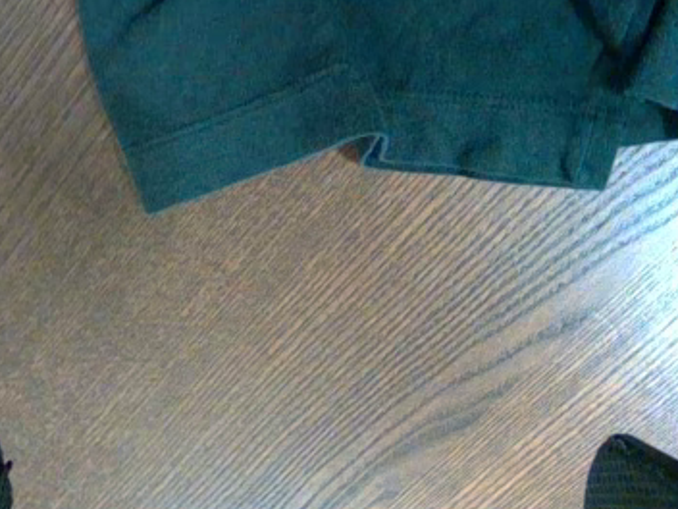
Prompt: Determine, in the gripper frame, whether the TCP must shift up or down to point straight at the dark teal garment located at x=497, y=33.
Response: Up.

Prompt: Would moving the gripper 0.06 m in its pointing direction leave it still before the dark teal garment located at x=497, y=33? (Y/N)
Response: Y.

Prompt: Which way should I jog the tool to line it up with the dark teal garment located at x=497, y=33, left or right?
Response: Right.

